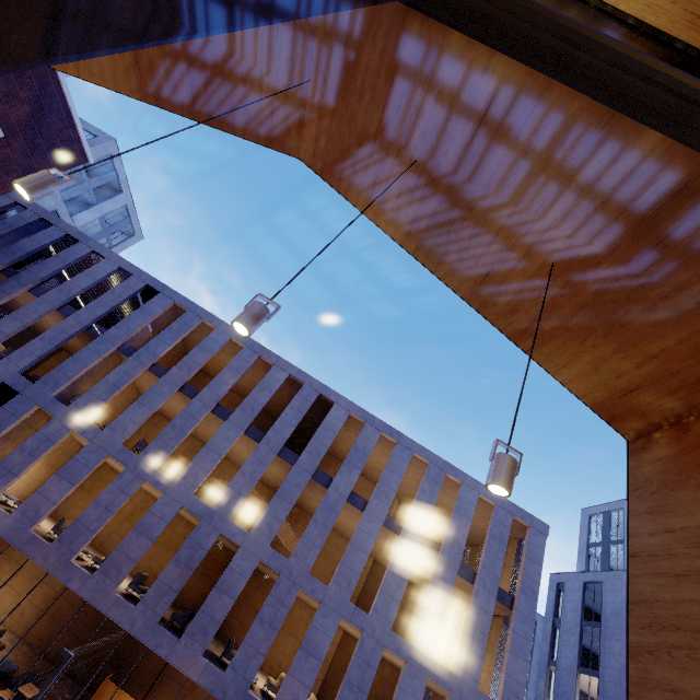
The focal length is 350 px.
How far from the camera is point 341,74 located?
459 centimetres

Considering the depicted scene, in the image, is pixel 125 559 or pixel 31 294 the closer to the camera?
pixel 125 559

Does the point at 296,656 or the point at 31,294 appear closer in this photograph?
the point at 296,656

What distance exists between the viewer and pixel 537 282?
4.12 meters

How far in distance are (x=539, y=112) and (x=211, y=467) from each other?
1682 centimetres

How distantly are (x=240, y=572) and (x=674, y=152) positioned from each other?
17.0m

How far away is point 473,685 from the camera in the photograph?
1398 centimetres

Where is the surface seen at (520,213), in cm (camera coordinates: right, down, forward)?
(189, -151, 389)

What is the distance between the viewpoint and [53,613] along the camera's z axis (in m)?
17.0

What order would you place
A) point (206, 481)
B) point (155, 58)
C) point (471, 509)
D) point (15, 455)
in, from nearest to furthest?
point (155, 58), point (15, 455), point (471, 509), point (206, 481)

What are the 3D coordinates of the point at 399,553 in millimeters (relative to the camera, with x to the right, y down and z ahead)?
(2265, 9284, 15930)

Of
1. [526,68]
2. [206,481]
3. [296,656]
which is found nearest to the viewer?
[526,68]

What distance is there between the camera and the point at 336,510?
640 inches

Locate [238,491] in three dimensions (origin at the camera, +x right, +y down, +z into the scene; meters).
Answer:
(-4.97, 6.35, 15.68)

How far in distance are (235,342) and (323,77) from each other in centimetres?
1687

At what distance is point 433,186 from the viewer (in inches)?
175

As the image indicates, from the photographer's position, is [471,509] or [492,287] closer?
[492,287]

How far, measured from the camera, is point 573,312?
4.00 metres

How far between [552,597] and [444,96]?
39954 mm

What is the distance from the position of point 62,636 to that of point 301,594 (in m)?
11.6

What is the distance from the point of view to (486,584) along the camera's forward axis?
1612cm

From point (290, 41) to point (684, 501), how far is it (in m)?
6.92

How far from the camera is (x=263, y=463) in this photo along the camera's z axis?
54.4 feet
